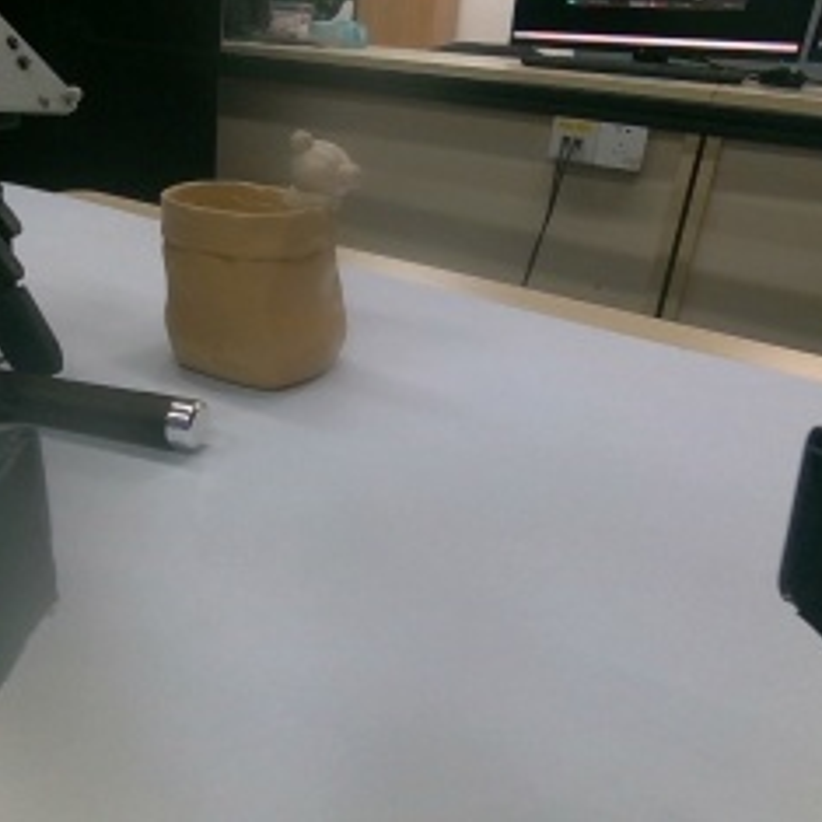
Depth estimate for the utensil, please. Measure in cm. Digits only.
28.8

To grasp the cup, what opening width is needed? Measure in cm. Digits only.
7.8

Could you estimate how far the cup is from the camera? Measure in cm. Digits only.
31.8

